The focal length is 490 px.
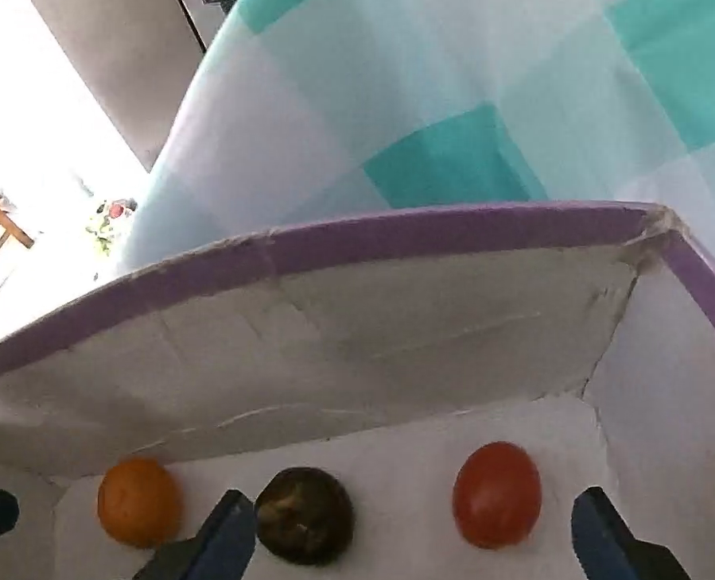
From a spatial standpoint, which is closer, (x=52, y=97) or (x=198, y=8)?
(x=198, y=8)

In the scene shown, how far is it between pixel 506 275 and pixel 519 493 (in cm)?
7.8

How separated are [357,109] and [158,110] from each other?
84.8 cm

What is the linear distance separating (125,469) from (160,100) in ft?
2.70

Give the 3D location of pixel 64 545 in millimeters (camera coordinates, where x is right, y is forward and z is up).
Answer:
(-168, 209, -130)

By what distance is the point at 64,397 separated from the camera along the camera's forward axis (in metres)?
0.17

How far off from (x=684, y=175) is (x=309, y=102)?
13.1cm

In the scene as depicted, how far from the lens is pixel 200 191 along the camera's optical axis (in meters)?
0.18

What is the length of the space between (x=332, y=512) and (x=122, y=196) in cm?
121.7

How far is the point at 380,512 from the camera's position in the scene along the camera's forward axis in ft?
0.62

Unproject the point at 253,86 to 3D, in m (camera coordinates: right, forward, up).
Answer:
(-0.037, 0.158, 0.072)

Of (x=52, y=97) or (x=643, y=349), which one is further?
(x=52, y=97)

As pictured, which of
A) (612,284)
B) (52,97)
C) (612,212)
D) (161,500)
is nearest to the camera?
(612,212)

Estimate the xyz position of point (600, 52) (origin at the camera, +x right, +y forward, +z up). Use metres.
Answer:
(0.074, 0.132, 0.081)

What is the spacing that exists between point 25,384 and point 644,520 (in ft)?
0.82

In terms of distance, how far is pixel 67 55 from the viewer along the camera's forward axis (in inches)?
29.80

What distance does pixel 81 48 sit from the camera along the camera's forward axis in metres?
0.74

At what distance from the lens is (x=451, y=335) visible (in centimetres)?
16.2

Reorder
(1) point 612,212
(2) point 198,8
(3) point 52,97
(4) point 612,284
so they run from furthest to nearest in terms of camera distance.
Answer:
(3) point 52,97 > (2) point 198,8 > (4) point 612,284 > (1) point 612,212

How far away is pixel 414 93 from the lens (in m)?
0.15

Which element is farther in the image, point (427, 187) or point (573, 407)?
point (573, 407)

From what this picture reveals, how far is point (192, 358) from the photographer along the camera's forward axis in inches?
6.39

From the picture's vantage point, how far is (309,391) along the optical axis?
187mm
